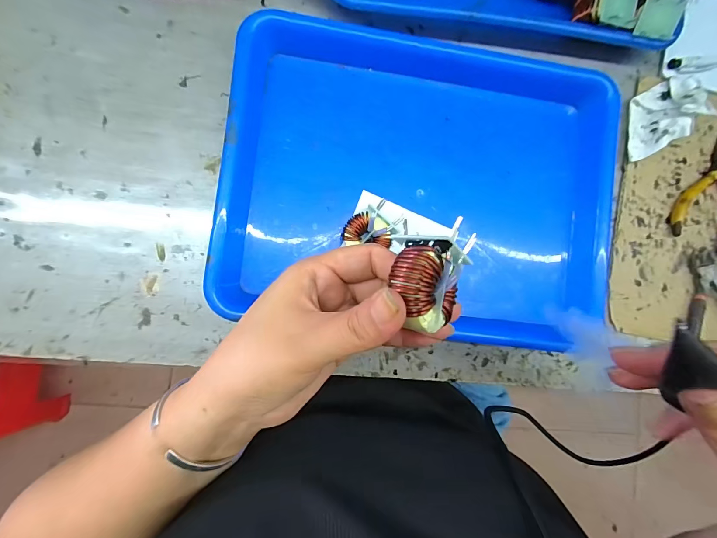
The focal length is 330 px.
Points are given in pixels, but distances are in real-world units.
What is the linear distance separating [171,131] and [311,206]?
134mm

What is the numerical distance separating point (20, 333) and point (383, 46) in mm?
384

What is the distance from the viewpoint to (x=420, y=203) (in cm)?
29.9

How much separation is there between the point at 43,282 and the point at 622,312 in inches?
19.92

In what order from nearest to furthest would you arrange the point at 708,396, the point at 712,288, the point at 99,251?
the point at 708,396 → the point at 99,251 → the point at 712,288

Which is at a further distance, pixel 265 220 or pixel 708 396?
pixel 265 220

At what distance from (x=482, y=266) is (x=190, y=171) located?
0.887ft

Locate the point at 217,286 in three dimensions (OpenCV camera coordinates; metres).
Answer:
(-0.109, 0.013, 0.260)

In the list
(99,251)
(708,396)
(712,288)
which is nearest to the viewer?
(708,396)

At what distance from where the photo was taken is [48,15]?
27.6 centimetres

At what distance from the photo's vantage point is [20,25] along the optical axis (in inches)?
10.77

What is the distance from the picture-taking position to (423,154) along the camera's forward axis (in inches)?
11.77

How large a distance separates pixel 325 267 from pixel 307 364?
0.054 meters

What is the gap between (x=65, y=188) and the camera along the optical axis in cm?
27.7

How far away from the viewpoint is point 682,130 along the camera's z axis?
29.5 cm

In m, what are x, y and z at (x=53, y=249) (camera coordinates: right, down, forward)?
(-0.249, -0.016, 0.276)

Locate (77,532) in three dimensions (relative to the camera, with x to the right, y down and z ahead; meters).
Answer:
(-0.165, 0.155, 0.202)

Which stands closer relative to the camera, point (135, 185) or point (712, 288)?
point (135, 185)

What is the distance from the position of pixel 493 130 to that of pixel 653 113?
0.164 metres

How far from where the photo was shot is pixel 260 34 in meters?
0.263

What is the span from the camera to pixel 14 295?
27.0 centimetres

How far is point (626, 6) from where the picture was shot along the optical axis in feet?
0.903
